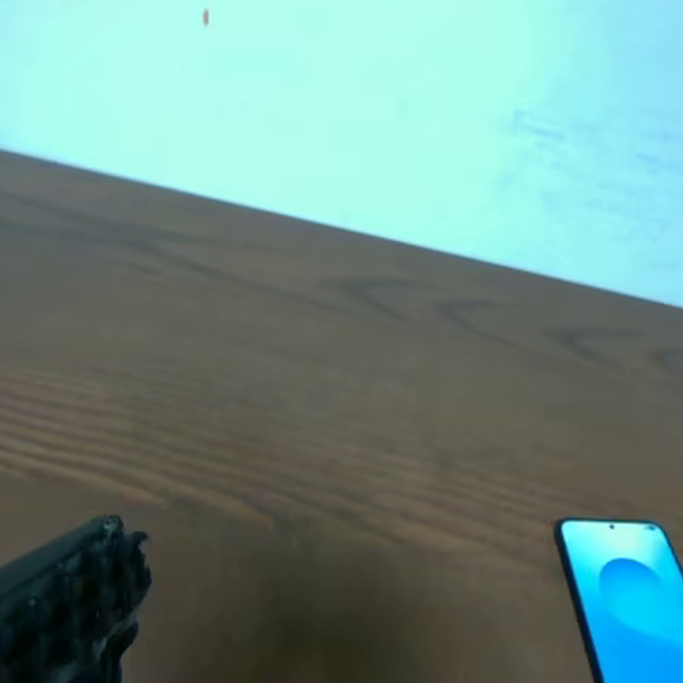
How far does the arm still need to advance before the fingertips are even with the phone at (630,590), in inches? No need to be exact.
Approximately 7 inches
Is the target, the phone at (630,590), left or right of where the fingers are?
Right
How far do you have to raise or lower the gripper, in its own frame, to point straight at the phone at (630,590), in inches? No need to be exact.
9 inches down
